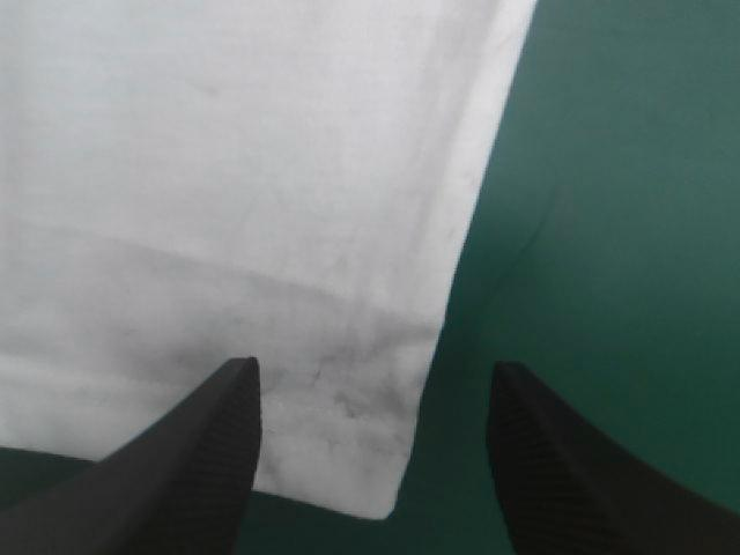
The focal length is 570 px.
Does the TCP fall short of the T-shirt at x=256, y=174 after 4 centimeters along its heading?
No.
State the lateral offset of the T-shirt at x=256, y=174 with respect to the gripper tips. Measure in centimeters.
Probably 2.6 centimeters to the left.
